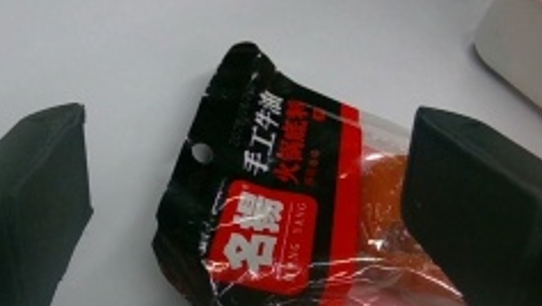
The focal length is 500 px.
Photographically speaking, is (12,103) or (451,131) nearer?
(451,131)

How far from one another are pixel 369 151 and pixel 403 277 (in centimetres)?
5.5

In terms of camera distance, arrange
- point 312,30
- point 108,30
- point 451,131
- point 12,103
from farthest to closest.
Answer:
point 312,30
point 108,30
point 12,103
point 451,131

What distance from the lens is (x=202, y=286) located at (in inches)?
5.80

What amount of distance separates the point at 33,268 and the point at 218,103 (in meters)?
0.126

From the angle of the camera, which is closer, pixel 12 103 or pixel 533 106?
pixel 12 103

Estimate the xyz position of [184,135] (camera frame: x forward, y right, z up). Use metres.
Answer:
(0.202, -0.036, 0.007)

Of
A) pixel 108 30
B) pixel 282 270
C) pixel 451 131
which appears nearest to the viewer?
pixel 451 131

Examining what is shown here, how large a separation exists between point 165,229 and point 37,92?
0.295 feet

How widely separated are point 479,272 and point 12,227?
0.245 feet

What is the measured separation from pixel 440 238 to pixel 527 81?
0.657 feet

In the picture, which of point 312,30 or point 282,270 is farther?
point 312,30

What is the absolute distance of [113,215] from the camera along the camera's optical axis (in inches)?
6.76

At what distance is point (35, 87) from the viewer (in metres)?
0.195

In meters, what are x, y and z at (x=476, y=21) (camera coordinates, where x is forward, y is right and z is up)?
(0.310, 0.120, 0.078)

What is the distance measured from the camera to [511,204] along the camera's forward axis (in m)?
0.080

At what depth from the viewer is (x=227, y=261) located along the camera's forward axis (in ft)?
0.518

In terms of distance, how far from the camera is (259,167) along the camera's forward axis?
0.189m

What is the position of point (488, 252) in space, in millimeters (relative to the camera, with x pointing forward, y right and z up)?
(84, 35, -16)

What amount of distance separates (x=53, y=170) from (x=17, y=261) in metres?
0.018

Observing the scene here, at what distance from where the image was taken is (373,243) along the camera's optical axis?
0.170 meters

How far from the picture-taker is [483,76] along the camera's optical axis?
0.278 m

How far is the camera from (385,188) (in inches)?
7.41
